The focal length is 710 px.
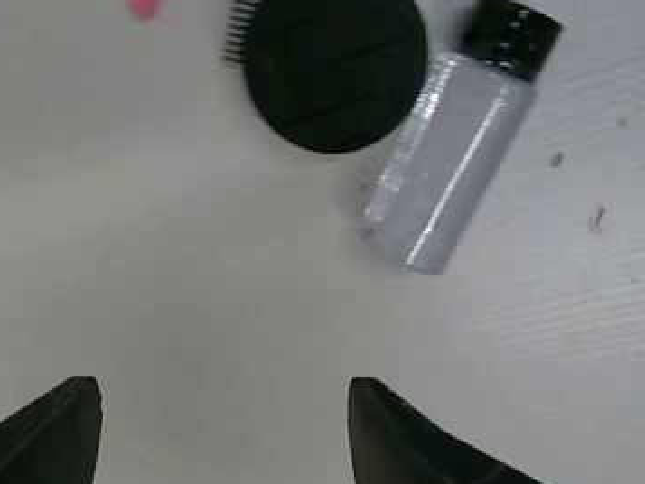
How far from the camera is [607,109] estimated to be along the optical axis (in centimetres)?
26.7

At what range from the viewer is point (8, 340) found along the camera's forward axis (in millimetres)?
307

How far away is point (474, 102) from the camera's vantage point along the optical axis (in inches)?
9.46

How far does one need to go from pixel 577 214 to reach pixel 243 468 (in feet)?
0.587

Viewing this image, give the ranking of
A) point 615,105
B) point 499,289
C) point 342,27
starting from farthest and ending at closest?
point 499,289 → point 615,105 → point 342,27

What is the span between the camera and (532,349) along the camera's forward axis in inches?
11.54

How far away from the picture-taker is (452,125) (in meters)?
0.243

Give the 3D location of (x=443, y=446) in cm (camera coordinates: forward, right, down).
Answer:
(10.1, 1.7, 2.9)

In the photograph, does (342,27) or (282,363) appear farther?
(282,363)

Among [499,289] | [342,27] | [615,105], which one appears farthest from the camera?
[499,289]

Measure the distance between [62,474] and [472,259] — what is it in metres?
0.201

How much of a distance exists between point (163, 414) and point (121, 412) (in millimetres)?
20

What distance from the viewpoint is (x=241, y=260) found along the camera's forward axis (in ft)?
0.953

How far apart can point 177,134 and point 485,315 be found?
141 mm

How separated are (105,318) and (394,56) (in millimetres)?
162

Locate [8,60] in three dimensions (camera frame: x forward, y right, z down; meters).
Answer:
(0.273, -0.123, -0.071)

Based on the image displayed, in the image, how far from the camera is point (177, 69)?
0.887 ft

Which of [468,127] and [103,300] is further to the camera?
[103,300]

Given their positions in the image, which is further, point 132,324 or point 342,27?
point 132,324

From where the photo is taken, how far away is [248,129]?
0.275 meters

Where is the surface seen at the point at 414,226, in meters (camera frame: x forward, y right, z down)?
(0.251, 0.031, -0.005)

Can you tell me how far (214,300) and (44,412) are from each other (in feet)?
0.601

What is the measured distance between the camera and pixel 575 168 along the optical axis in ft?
0.895
